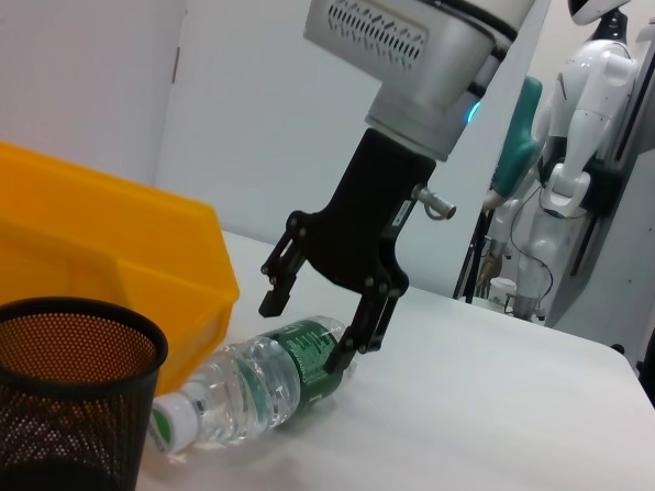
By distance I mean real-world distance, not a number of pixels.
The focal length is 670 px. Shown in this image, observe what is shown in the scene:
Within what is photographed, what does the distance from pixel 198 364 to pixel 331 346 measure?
0.307 ft

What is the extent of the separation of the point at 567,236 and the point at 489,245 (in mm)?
333

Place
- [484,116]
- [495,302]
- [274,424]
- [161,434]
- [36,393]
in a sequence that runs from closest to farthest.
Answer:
[36,393] < [161,434] < [274,424] < [484,116] < [495,302]

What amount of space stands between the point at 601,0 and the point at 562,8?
1.284 ft

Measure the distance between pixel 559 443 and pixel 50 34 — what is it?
530 millimetres

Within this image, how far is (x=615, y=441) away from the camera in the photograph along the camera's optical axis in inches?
22.08

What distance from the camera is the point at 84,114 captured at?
2.125 ft

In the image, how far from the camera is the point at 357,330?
0.393 m

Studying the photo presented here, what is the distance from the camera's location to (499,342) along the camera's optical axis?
0.706 m

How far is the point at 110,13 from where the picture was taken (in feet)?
2.095

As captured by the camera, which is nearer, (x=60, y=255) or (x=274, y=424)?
(x=60, y=255)

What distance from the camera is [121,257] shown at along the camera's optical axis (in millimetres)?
508

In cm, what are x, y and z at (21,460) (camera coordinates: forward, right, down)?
(28.3, -12.8, 9.0)

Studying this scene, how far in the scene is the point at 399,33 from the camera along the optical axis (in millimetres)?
323

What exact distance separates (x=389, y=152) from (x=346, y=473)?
0.684ft

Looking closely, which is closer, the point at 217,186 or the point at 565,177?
the point at 217,186

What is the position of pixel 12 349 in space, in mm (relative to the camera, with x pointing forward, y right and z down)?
(322, -150, 50)

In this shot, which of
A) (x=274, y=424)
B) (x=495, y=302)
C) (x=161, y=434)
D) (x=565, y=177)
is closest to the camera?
(x=161, y=434)

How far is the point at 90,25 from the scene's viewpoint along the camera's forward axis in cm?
61.1

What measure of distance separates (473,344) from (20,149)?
17.77 inches

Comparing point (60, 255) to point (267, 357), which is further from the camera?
point (267, 357)

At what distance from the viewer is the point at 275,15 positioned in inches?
30.29

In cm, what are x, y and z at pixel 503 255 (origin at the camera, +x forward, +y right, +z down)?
(217.0, 57.0, 3.2)
